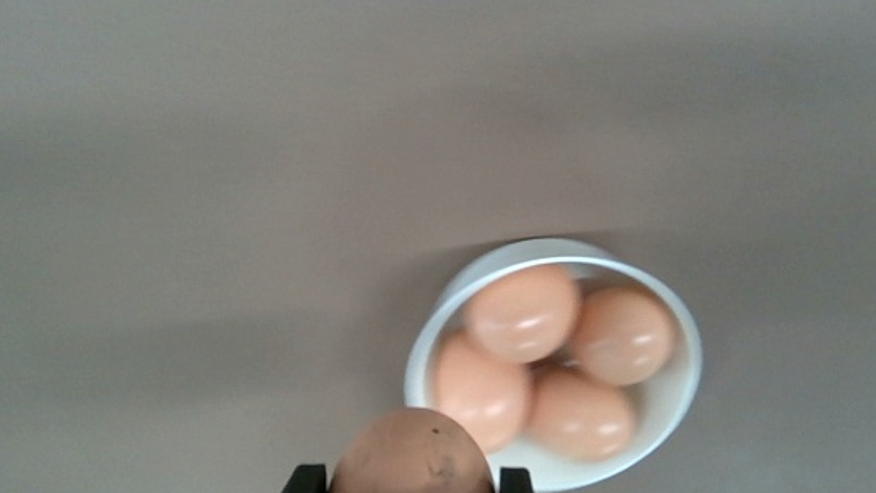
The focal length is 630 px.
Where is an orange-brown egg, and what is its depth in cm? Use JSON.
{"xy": [585, 417], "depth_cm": 27.0}
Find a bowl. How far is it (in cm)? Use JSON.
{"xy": [665, 396], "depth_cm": 27.7}
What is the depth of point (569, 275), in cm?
25.9
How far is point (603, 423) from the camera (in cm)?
27.0
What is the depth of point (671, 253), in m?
0.284
